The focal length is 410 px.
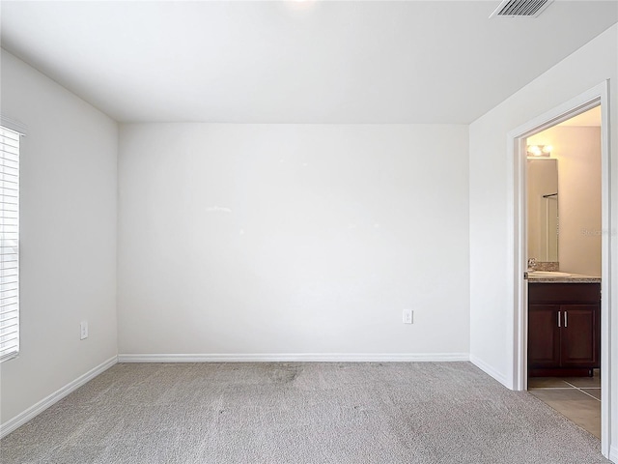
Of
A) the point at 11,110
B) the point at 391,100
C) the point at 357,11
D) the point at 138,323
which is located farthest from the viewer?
the point at 138,323

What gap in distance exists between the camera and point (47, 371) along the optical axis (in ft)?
9.61

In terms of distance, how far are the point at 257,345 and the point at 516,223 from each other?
2605mm

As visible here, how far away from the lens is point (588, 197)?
4.27 metres

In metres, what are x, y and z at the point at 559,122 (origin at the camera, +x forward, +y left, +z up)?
(2.84, -1.73, 0.76)

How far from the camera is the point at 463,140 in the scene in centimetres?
418

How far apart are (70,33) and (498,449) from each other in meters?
3.39

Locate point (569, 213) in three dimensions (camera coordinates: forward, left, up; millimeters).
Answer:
(4270, -2702, 195)

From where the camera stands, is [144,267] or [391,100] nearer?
[391,100]

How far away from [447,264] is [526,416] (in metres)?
1.63

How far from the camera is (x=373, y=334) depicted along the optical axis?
13.5 feet

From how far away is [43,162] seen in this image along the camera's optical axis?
2902 millimetres

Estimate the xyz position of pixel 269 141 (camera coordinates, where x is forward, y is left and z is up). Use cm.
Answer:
(413, 39, 91)

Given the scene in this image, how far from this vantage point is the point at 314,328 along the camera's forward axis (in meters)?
4.11

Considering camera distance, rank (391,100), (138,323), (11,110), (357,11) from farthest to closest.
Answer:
(138,323) > (391,100) > (11,110) > (357,11)

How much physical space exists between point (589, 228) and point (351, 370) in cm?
288

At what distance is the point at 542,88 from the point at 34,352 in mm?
3957

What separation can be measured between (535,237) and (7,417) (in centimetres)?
469

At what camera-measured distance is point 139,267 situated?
4074mm

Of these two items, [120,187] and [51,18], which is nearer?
[51,18]

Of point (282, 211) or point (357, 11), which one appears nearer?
point (357, 11)

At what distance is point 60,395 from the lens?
3066mm

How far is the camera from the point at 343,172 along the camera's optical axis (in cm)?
414
